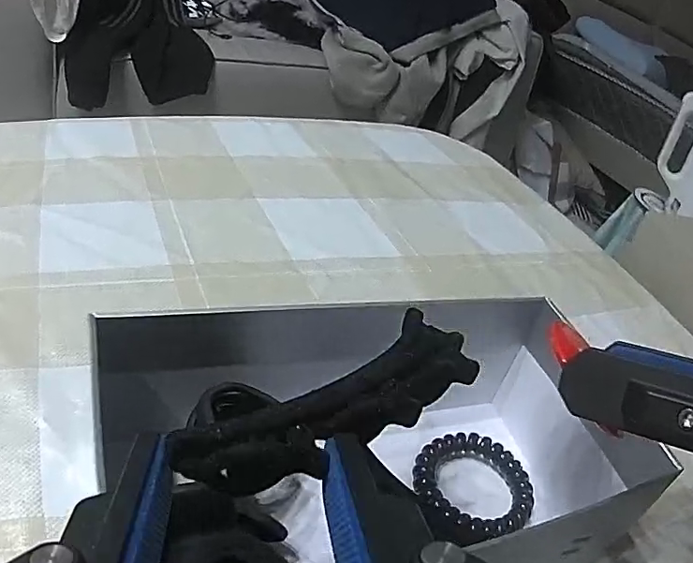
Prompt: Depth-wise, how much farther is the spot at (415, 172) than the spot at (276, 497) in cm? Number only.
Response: 29.6

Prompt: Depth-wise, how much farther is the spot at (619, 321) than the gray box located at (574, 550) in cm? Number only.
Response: 20.5

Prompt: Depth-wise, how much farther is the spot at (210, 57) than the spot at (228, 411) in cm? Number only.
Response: 85.1

